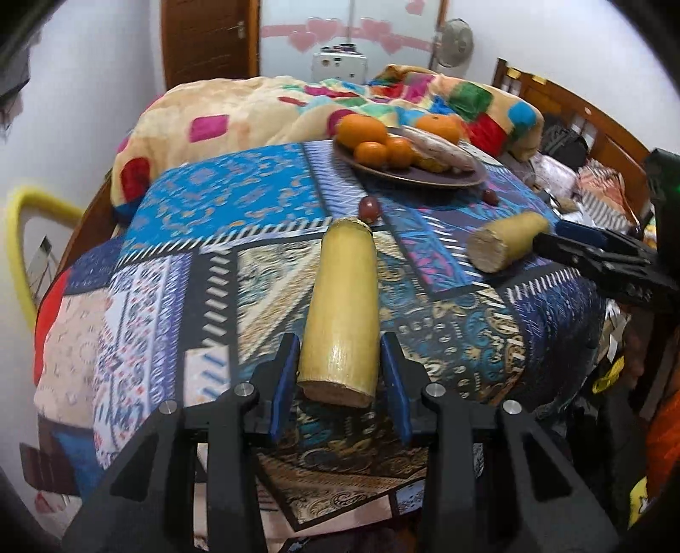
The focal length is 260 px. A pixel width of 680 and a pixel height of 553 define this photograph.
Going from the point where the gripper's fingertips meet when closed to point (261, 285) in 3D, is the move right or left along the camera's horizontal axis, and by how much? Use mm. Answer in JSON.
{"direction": "left", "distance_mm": 52}

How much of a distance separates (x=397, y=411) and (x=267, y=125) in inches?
22.18

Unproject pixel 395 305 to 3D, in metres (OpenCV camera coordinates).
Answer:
(0.033, 0.019, 0.158)

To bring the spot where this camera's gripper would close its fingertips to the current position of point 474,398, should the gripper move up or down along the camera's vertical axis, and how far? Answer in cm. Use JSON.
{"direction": "down", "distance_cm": 3.8}

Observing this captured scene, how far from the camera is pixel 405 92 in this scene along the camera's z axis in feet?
2.763

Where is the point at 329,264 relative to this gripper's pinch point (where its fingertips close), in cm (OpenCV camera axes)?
(-0.6, -4.0, 0.9)

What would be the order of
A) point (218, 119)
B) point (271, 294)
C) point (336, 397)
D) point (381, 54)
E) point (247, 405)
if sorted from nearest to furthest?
point (247, 405)
point (336, 397)
point (271, 294)
point (218, 119)
point (381, 54)

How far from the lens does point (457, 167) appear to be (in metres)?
0.265

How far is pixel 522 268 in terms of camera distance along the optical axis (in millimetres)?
186

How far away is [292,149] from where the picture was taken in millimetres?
311

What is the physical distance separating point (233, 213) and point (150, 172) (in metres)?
0.455

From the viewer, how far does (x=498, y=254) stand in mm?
158

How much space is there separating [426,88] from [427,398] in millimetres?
1005

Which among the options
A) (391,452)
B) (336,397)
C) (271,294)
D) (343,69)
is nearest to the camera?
(336,397)

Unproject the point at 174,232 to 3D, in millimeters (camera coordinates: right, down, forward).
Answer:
(-147, -37, 196)

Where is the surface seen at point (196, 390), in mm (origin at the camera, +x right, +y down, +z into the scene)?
(-75, 60, 111)

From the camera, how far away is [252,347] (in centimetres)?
13.3

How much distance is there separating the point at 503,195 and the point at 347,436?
32.1 centimetres

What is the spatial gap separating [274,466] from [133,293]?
154 mm

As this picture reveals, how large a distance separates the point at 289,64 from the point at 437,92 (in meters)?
1.422

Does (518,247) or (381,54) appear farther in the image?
(381,54)

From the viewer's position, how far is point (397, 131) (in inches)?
13.61

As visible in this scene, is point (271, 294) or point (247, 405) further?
point (271, 294)

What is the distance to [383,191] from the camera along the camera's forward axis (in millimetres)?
247

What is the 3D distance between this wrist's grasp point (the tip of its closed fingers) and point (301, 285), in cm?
5.2

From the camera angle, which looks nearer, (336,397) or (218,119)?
(336,397)

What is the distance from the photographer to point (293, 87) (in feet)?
2.403
